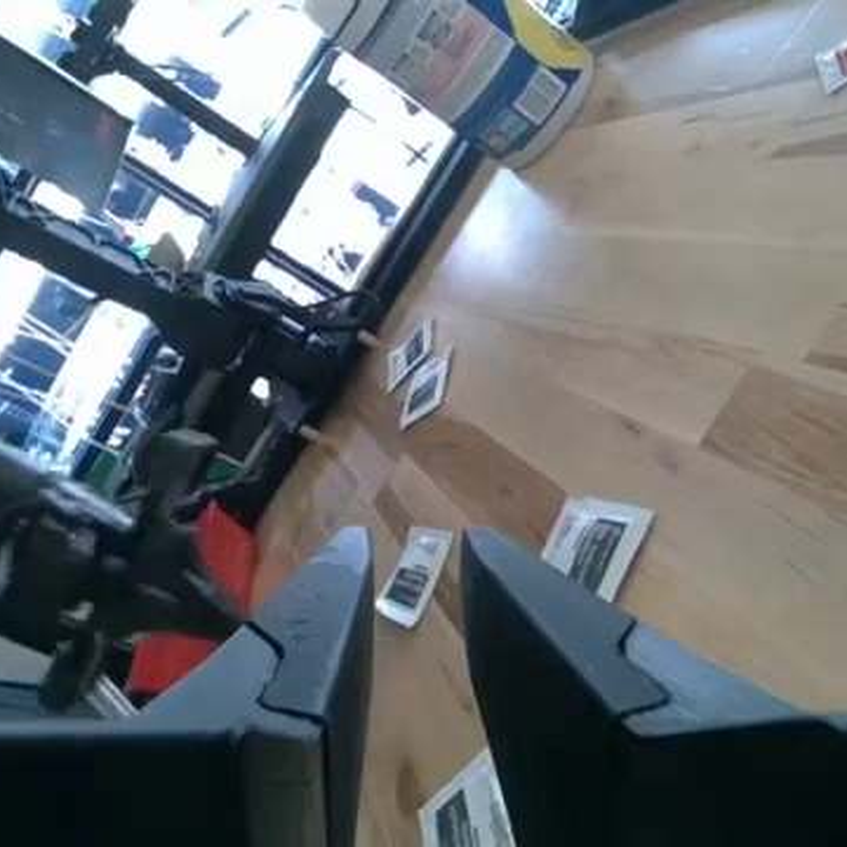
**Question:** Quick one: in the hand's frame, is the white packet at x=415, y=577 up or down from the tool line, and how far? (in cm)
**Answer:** In the tool frame, the vertical correction needed to align with the white packet at x=415, y=577 is 17.6 centimeters down.

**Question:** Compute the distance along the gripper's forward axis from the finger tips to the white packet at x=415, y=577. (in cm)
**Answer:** Along the gripper's pointing direction, the white packet at x=415, y=577 lies ahead of the fingertips by 28.0 centimeters.

